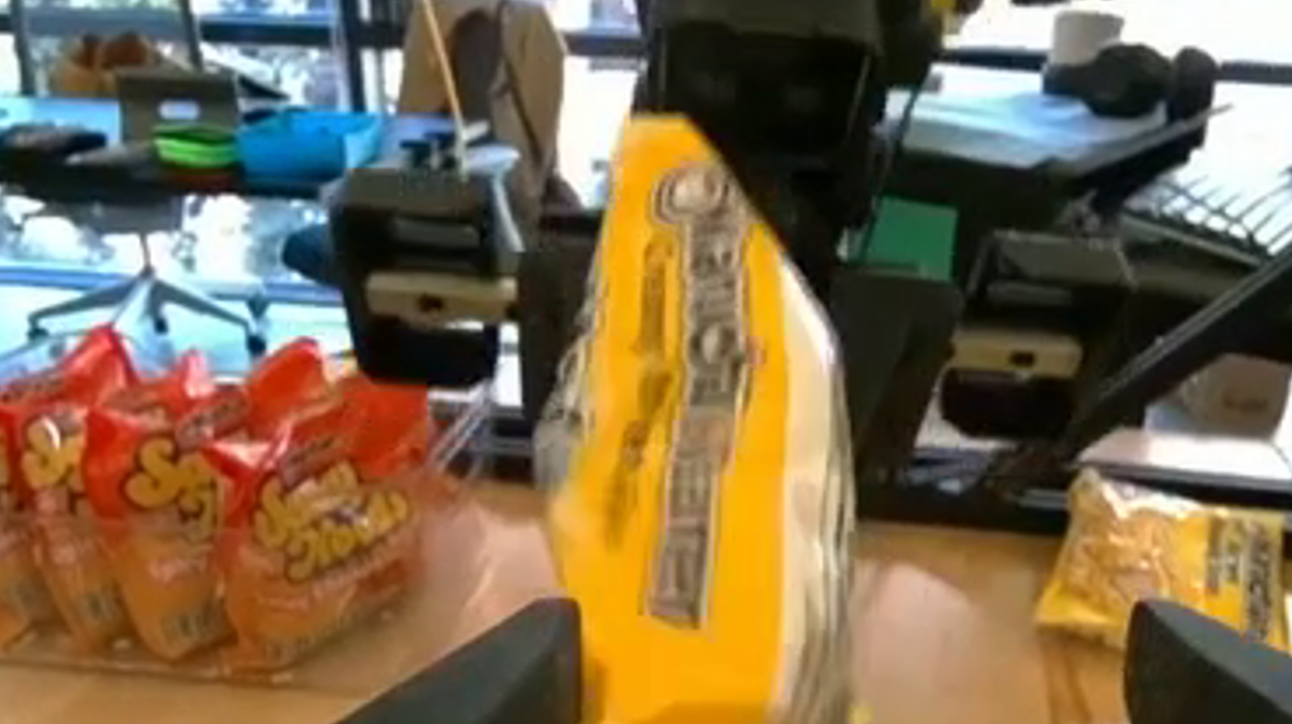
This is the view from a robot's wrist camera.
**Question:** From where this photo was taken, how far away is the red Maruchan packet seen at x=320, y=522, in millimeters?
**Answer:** ~498mm

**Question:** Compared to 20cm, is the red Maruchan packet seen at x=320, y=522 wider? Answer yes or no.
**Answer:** No

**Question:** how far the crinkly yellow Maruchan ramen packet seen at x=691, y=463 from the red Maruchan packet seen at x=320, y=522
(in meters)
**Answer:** ~0.393m

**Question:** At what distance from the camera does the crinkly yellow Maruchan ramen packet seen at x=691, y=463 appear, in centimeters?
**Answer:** ~15.0cm

